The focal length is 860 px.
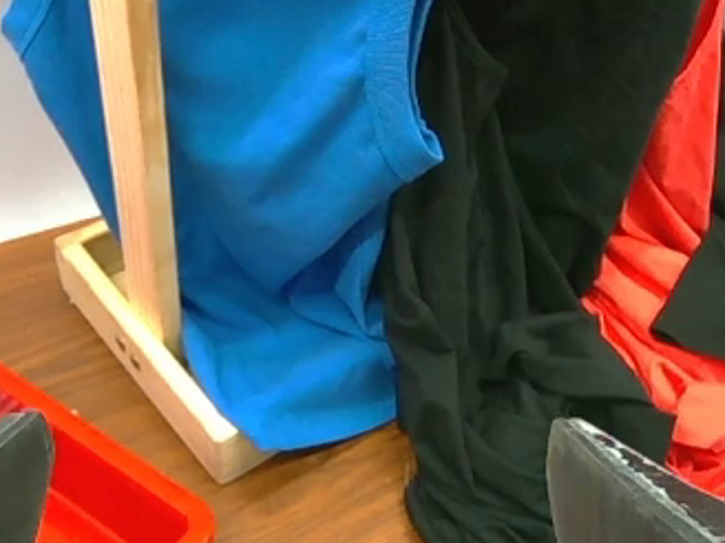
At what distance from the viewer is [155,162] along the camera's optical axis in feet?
1.640

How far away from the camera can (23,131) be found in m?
0.718

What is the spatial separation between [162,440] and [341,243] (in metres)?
0.188

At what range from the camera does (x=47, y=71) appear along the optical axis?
53.5cm

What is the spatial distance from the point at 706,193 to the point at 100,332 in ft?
1.530

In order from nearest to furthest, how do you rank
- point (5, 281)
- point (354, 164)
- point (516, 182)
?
1. point (354, 164)
2. point (516, 182)
3. point (5, 281)

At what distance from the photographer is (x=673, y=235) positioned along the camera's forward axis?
645 millimetres

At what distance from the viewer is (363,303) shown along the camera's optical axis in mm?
589

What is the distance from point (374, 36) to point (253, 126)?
3.85 inches

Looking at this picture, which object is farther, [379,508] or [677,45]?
[379,508]

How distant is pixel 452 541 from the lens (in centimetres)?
54.3

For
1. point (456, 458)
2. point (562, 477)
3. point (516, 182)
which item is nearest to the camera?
point (562, 477)

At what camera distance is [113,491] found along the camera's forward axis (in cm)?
50.9

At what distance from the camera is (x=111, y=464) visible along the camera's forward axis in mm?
496

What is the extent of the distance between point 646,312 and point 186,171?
0.337 m

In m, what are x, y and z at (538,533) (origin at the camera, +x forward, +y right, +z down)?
(0.535, 0.110, 0.164)

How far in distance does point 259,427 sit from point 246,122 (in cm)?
19.1

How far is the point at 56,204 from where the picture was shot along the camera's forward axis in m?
0.760

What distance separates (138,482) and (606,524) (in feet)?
1.360

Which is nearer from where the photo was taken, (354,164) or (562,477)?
(562,477)

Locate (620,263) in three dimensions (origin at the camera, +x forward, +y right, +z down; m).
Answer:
(0.647, 0.192, -0.005)

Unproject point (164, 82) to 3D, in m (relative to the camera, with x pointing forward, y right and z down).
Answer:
(0.515, -0.118, -0.113)

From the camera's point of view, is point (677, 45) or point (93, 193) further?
point (93, 193)
